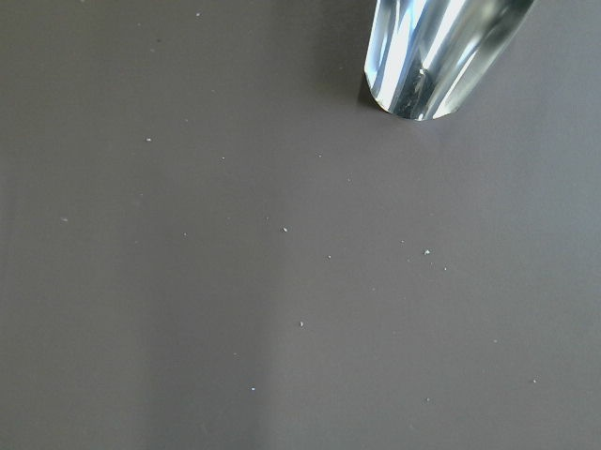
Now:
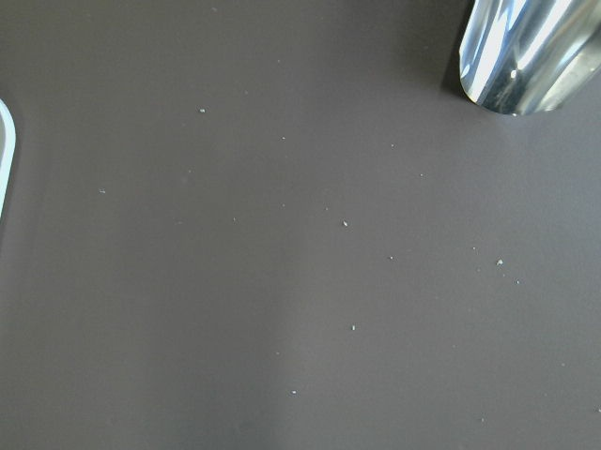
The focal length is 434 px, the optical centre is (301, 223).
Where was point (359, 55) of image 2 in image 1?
[283, 79]
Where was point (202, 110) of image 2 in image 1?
[148, 139]
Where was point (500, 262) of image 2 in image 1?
[427, 251]
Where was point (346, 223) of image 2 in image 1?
[285, 229]
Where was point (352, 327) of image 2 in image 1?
[300, 323]
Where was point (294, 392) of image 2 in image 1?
[253, 389]
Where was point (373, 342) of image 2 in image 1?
[321, 336]
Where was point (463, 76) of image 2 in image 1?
[372, 85]
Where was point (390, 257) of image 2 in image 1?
[328, 256]
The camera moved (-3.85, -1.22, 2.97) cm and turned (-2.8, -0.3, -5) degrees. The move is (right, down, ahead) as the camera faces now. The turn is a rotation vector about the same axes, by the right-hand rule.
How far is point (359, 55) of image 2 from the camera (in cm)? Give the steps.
Match in image 1: (283, 79)
Lens distortion: small
With the camera's turn undone = (283, 79) rotated by (2.8, 0.3, 5) degrees = (299, 54)
Shift in x = 299 - 359 = -60 px
Pixels from centre = 299 - 301 = -2 px
Depth = (focal length * move right - pixels from centre * move ahead) / shift = (434 * (-3.85) - (-2) * 2.97) / (-60) = (-1670.9 - (-5.94)) / (-60) = -1664.96 / (-60) = 27.7 cm
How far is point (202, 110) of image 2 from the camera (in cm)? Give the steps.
Match in image 1: (148, 139)
Lens distortion: small
With the camera's turn undone = (148, 139) rotated by (2.8, 0.3, 5) degrees = (158, 104)
Shift in x = 158 - 202 = -44 px
Pixels from centre = 158 - 301 = -143 px
Depth = (focal length * move right - pixels from centre * move ahead) / shift = (434 * (-3.85) - (-143) * 2.97) / (-44) = (-1670.9 - (-424.71)) / (-44) = -1246.19 / (-44) = 28.3 cm
